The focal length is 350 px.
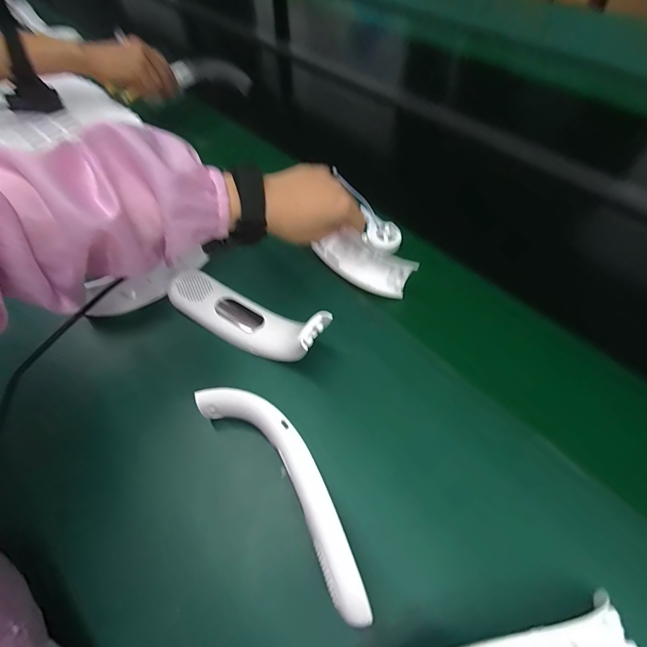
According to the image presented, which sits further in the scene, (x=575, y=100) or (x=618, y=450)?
(x=575, y=100)

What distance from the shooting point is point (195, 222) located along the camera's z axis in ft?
0.907

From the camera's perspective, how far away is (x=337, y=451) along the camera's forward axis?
0.446 m

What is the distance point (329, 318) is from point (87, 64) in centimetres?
59.5

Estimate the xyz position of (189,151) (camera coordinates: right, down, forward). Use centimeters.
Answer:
(-10.7, -13.7, 27.8)

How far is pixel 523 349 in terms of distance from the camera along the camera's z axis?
0.720 metres

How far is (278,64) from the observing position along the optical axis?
141.9cm

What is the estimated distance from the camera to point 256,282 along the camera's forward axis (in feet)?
1.411

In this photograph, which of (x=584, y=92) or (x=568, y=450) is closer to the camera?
(x=568, y=450)

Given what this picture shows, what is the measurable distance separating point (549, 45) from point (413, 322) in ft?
7.152

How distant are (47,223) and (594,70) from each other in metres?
2.768

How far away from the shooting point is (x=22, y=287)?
27.0cm

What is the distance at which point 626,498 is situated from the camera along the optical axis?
21.10 inches

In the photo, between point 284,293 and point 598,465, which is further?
point 598,465

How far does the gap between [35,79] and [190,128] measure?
0.812ft

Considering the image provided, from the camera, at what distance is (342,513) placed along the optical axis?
424 millimetres

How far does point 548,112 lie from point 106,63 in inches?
98.09

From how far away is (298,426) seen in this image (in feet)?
1.485

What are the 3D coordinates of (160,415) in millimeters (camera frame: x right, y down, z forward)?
(-196, 111, 418)

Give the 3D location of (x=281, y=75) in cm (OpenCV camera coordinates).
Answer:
(-17.1, -99.8, 140.2)

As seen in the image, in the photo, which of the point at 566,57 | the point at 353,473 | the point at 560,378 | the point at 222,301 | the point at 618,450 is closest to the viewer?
the point at 222,301

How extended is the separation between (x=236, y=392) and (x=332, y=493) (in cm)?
22.5

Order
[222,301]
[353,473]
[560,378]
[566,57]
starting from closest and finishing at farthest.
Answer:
[222,301], [353,473], [560,378], [566,57]
